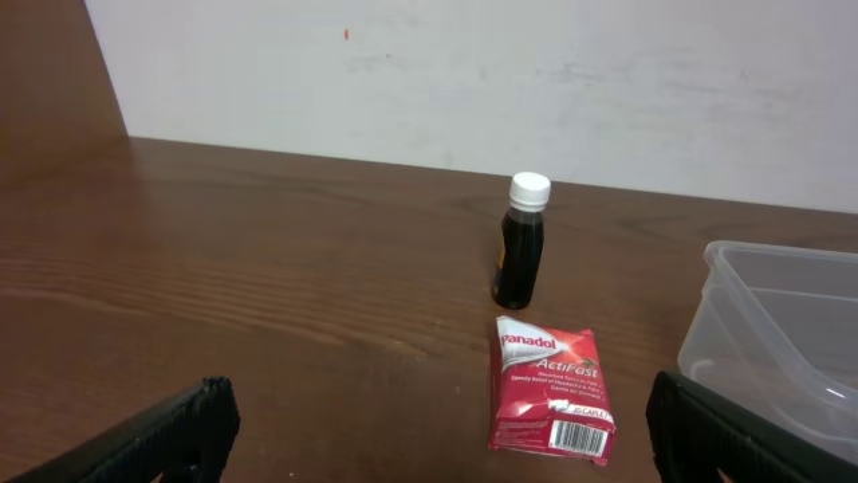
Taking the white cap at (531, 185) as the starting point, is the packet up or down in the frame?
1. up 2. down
2.
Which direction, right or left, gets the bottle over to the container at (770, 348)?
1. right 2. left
1.
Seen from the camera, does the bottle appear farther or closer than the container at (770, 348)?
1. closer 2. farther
2.
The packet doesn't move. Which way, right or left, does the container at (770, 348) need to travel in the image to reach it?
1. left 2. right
1.
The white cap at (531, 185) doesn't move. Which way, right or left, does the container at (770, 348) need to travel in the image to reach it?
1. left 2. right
1.
